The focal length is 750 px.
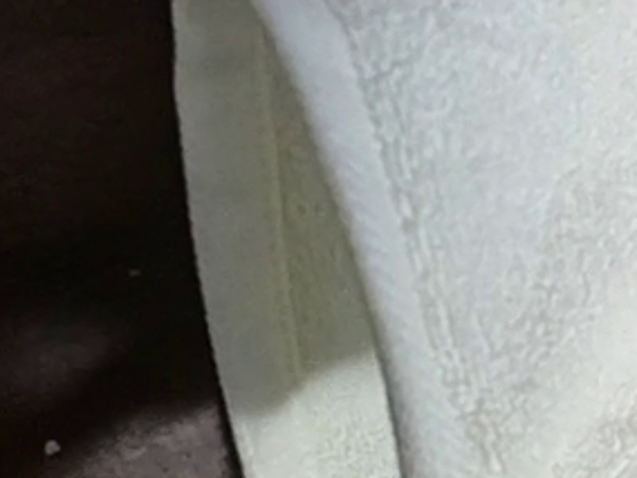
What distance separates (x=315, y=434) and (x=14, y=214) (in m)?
0.069

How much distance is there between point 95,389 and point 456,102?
75mm

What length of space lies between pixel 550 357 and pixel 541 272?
17 mm

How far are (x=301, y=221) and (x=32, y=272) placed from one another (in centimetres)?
4.6

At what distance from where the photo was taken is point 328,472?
0.474 feet

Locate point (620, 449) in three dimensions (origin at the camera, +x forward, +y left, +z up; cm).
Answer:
(15.8, -6.7, -4.9)

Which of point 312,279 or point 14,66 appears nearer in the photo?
point 14,66

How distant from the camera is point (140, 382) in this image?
0.124m

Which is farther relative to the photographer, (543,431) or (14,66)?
(543,431)

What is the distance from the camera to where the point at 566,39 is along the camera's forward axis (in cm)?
13.0

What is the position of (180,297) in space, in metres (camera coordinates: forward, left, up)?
(0.126, 0.023, -0.010)

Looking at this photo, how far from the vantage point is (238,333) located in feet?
0.428

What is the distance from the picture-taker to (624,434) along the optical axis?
159 millimetres

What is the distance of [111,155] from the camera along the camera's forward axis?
0.116 meters

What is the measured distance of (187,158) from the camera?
0.395 ft

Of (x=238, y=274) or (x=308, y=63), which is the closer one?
(x=308, y=63)

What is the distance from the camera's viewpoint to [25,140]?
0.108 m

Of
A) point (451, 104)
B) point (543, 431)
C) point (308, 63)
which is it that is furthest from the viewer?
point (543, 431)

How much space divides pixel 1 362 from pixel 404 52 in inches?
3.08

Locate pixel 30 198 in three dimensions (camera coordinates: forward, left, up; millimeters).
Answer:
(110, 44, 5)

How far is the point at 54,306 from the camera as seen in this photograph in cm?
11.5

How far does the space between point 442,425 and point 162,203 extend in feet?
0.199

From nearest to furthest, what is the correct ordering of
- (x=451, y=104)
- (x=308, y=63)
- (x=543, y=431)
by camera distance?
(x=308, y=63) < (x=451, y=104) < (x=543, y=431)
